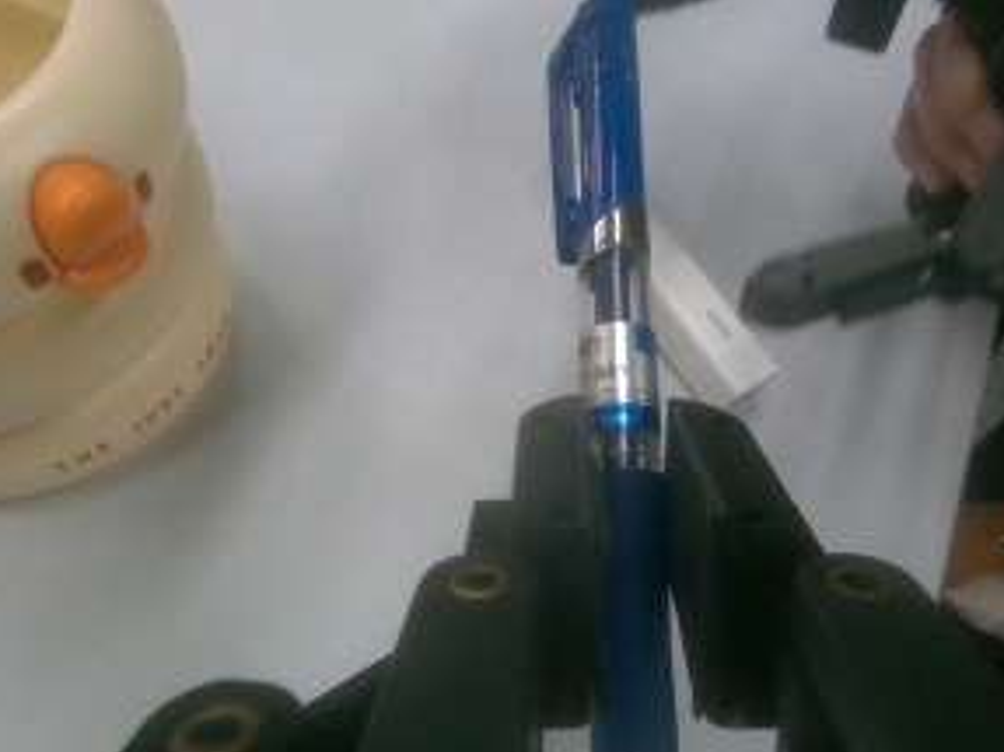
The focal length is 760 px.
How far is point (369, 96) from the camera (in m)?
0.259
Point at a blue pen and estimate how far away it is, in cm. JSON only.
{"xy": [592, 68], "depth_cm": 10.9}
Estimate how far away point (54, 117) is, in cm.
11.5
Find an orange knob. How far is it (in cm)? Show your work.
Location: (82, 197)
Edge pixels: (59, 163), (119, 282)
Apparent size = sqrt((119 - 59)^2 + (282 - 163)^2) = 133 px
Real size: about 2.0 cm
Depth = focal length * real size / apparent size = 760 * 2.0 / 133 = 11.4 cm
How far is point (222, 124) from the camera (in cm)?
23.9
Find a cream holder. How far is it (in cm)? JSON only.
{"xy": [26, 281], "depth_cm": 11.7}
